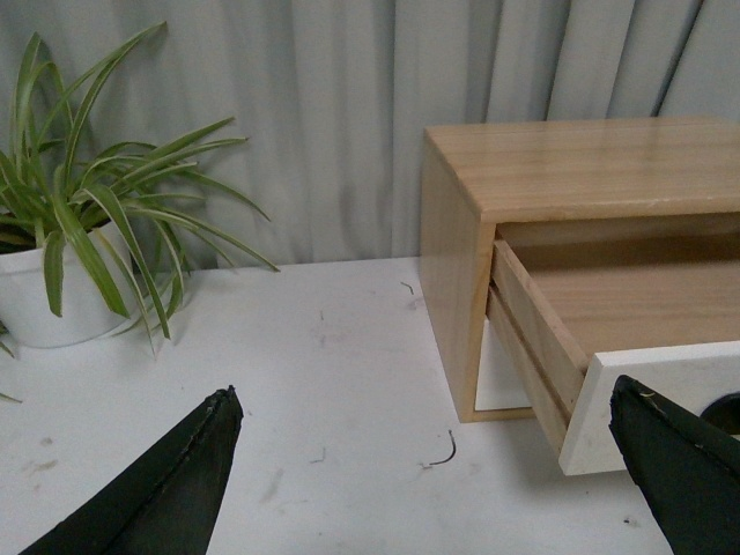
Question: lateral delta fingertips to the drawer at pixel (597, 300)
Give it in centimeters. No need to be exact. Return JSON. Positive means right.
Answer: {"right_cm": 18}

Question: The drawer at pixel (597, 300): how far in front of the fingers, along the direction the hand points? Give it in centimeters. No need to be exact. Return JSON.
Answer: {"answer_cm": 24}

